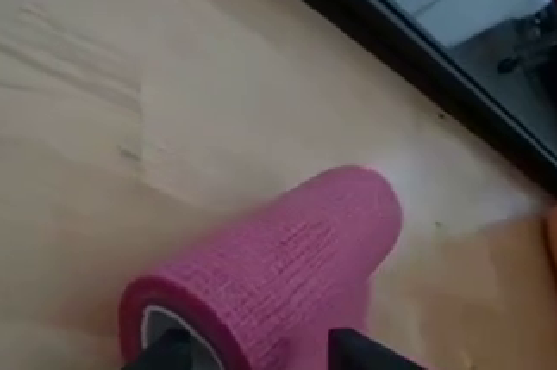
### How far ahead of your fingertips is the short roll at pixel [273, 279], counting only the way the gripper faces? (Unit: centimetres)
1.8 cm

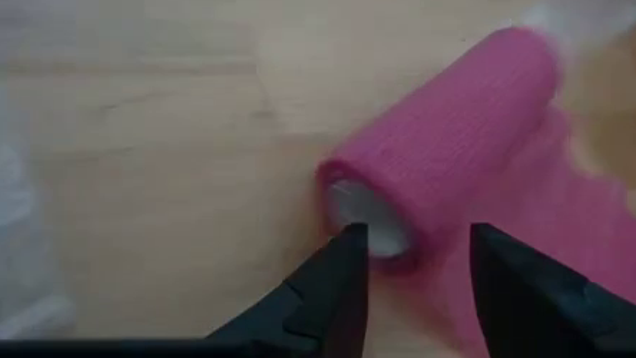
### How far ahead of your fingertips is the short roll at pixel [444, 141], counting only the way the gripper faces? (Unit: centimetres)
2.8 cm

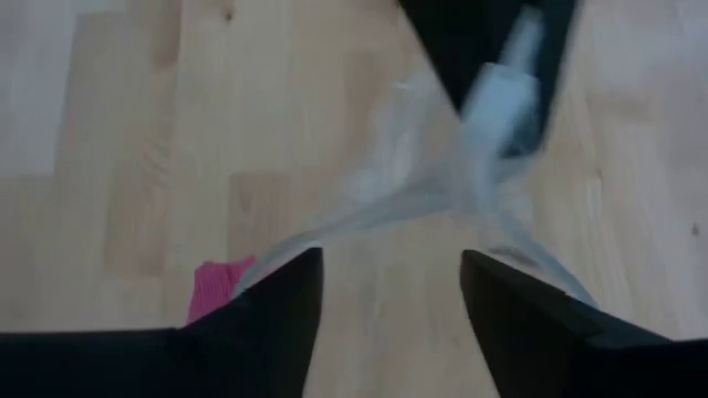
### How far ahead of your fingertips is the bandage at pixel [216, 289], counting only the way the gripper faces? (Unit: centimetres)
10.2 cm

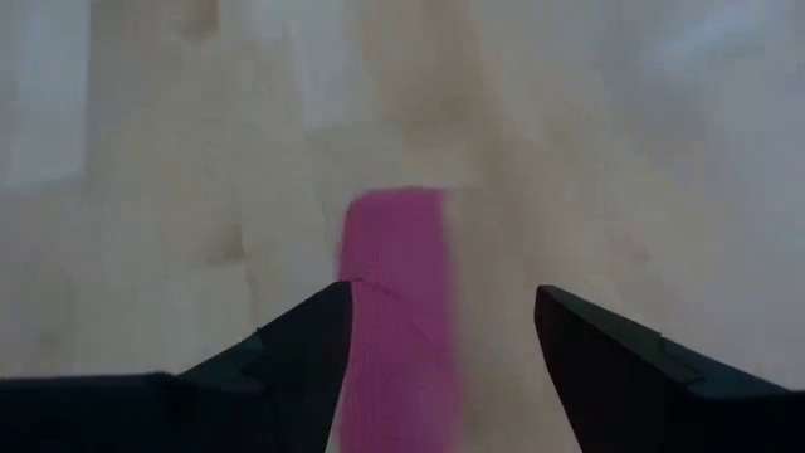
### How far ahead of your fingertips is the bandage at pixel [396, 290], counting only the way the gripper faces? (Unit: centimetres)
7.5 cm

